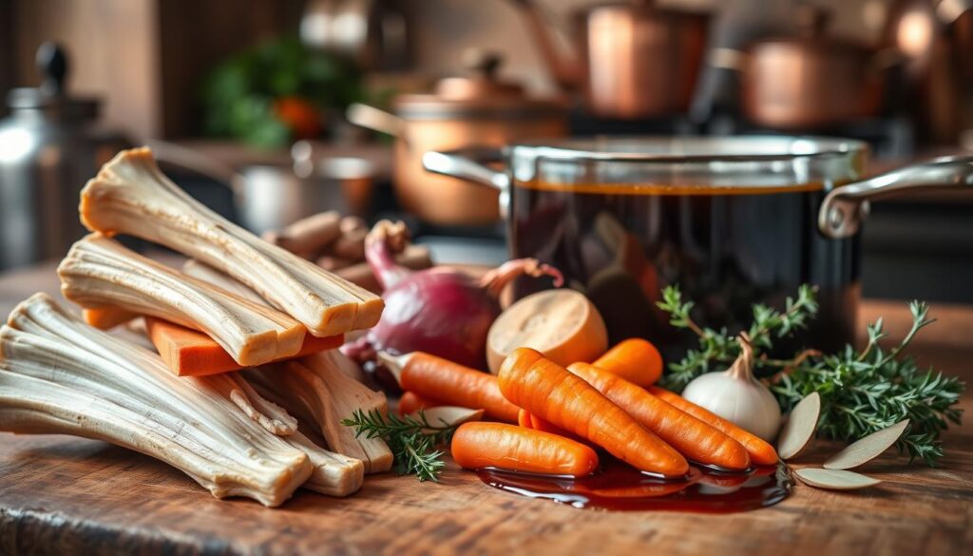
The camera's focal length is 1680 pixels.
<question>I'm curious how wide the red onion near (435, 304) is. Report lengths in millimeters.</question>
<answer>approx. 77 mm</answer>
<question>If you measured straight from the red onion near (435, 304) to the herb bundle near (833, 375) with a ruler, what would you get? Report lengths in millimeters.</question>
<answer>approx. 227 mm</answer>
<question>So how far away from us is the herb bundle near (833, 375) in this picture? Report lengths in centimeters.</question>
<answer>approx. 87.3 cm</answer>
